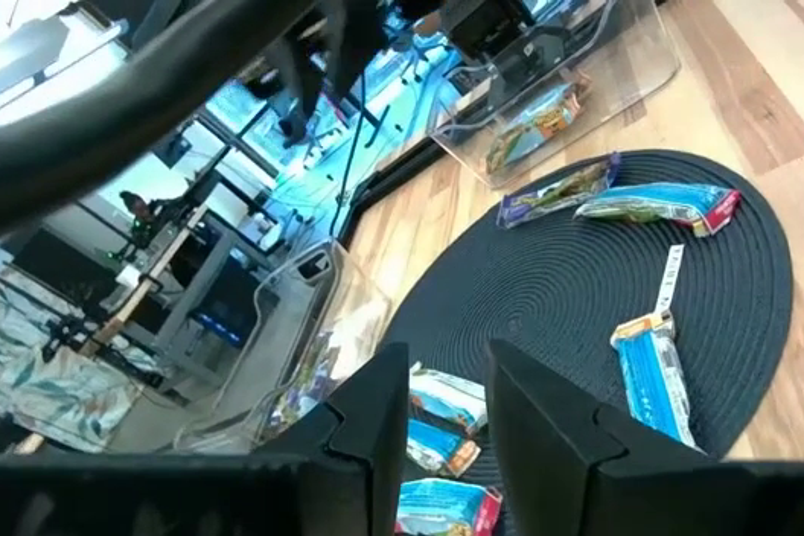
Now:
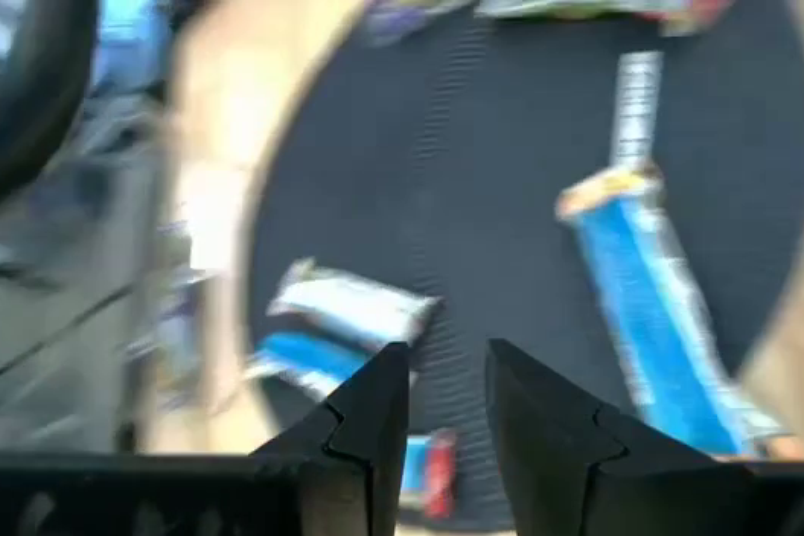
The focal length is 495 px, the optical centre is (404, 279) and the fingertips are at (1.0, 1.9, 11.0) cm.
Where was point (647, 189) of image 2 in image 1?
[663, 326]
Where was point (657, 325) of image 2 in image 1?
[655, 410]
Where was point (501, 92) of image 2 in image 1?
[583, 263]
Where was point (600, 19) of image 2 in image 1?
[656, 223]
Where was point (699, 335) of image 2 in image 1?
[682, 419]
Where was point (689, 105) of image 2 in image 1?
[700, 278]
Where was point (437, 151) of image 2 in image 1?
[533, 297]
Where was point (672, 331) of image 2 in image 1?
[665, 416]
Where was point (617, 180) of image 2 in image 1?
[649, 320]
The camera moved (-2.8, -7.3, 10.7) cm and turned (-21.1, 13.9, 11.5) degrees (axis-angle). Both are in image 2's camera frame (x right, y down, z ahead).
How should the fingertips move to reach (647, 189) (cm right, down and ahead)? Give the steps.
Match in image 1: (663, 326)
Lens distortion: small
With the camera's turn undone = (663, 326) rotated by (21.1, -13.9, -11.5) degrees = (519, 105)
Parallax in x = 519 − 647 = -128 px
Pixels from centre = 519 − 404 = 115 px
Depth = (focal length × move right − pixels from centre × move ahead) / parallax = (495 × (-2.8) − 115 × 10.7) / (-128) = (-1386 − 1230.5) / (-128) = -2616.5 / (-128) = 20.4 cm
Right of the camera = (x − centre x) × depth / focal length = (647 − 404) × 20.4 / 495 = 10.0 cm
Down from the camera = (y − centre y) × depth / focal length = (189 − 279) × 20.4 / 495 = -3.7 cm
From the fingertips = (right, down, depth) − fingertips = (10.0, -3.7, 20.4) − (1.0, 1.9, 11.0) = (9.0, -5.6, 9.4) cm
Would closing now pinch that exact spot? no
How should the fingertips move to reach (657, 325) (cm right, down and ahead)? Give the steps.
Match in image 1: (655, 410)
Lens distortion: small
With the camera's turn undone = (655, 410) rotated by (21.1, -13.9, -11.5) degrees = (517, 186)
Parallax in x = 517 − 657 = -140 px
Pixels from centre = 517 − 404 = 113 px
Depth = (focal length × move right − pixels from centre × move ahead) / parallax = (495 × (-2.8) − 113 × 10.7) / (-140) = (-1386 − 1209.1) / (-140) = -2595.1 / (-140) = 18.5 cm
Right of the camera = (x − centre x) × depth / focal length = (657 − 404) × 18.5 / 495 = 9.5 cm
Down from the camera = (y − centre y) × depth / focal length = (325 − 279) × 18.5 / 495 = 1.7 cm
From the fingertips = (right, down, depth) − fingertips = (9.5, 1.7, 18.5) − (1.0, 1.9, 11.0) = (8.5, -0.2, 7.5) cm
Would closing now pinch that exact spot? no
